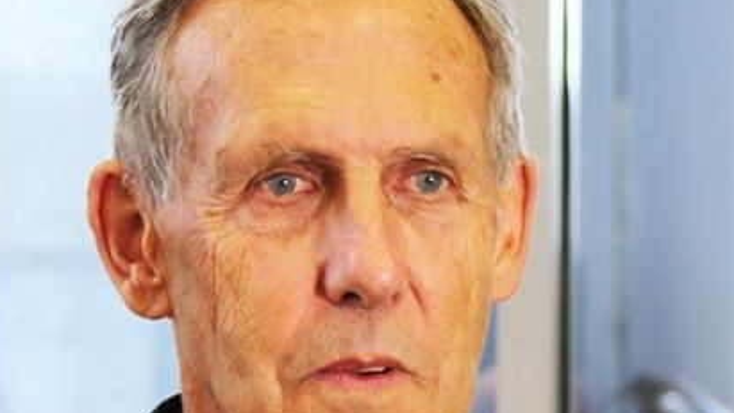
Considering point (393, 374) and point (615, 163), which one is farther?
point (615, 163)

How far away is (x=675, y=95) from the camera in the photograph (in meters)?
2.73

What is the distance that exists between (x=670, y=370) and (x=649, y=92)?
1.33 ft

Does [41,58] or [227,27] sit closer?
[227,27]

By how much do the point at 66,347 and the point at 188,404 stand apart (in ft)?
4.93

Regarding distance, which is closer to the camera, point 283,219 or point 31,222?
point 283,219

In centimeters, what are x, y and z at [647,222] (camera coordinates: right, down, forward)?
(41, 2, 275)

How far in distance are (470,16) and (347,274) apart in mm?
253

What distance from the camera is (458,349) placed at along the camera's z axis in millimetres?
1420

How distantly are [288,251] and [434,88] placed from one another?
6.5 inches

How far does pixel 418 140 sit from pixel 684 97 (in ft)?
4.54

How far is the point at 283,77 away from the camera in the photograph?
140 centimetres

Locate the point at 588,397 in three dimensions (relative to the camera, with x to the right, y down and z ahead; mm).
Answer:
(322, 278, 2768)

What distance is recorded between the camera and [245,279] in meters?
1.40

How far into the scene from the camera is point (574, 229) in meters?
2.75

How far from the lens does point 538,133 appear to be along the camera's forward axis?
2.72 meters

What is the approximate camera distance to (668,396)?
9.05 ft

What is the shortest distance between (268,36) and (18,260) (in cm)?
165

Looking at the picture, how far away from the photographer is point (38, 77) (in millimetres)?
2942

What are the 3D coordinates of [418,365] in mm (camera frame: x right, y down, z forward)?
(38, 116, 1389)

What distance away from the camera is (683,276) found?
108 inches
